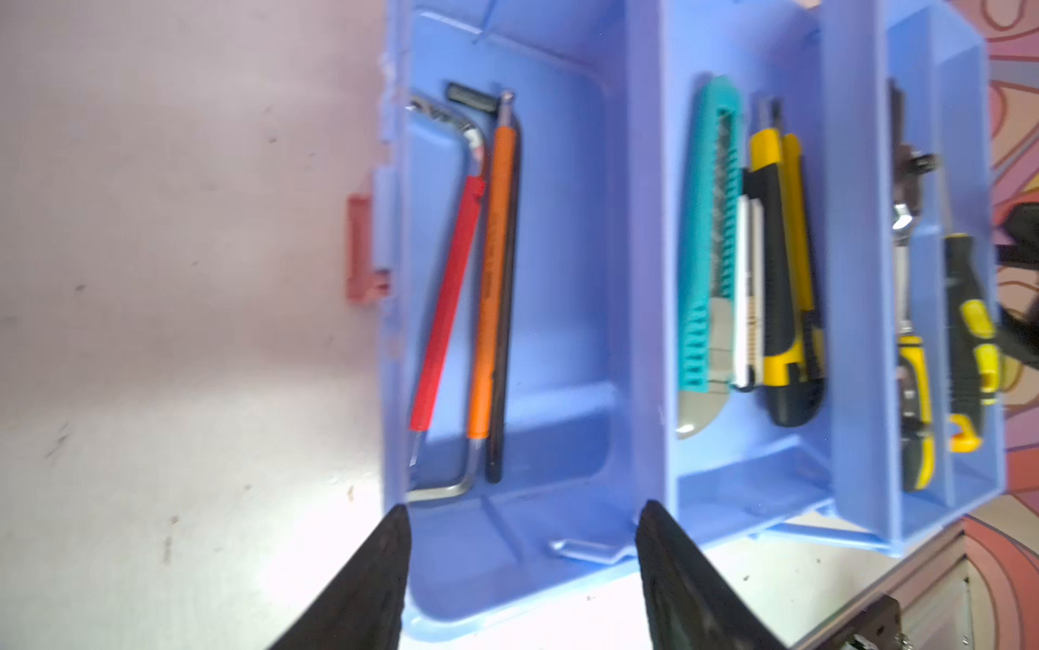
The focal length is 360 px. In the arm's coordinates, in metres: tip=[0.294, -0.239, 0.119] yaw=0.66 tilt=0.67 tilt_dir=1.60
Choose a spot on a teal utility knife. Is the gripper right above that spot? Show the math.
Teal utility knife: at (708, 253)
Going straight down, the gripper lands at: (430, 433)
Offset right in the image ≈ 0.102 m
Offset up in the image ≈ 0.081 m
Image right, in the arm's axes = (cos(yaw), sin(yaw)) = (cos(0.66), sin(0.66)) = (0.790, 0.613)
Image up, in the arm's axes = (-sin(yaw), cos(yaw)) = (-0.613, 0.790)
Move = offset right × image right + offset up × image up = 0.102 × (0.790, 0.613) + 0.081 × (-0.613, 0.790) = (0.031, 0.127) m
Target = tip + move = (0.294, -0.239) + (0.031, 0.127) = (0.325, -0.112) m
Distance to move = √(0.031² + 0.127²) = 0.131 m
Lined up (within 0.02 m)? 0.131 ≥ 0.02, so no
